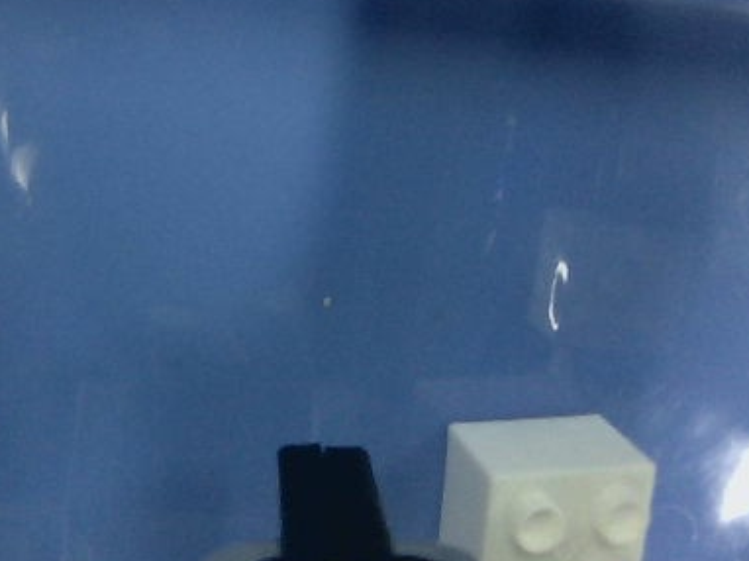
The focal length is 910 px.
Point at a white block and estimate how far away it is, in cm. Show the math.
Pixel: (548, 497)
Edges: (443, 520), (650, 507)
Apparent size = sqrt((650 - 443)^2 + (520 - 507)^2) = 207 px
Real size ≈ 3.7 cm
Distance = focal length * real size / apparent size = 910 * 3.7 / 207 = 16.3 cm
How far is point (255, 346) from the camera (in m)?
0.164
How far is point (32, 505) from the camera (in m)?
0.163
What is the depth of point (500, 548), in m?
0.160
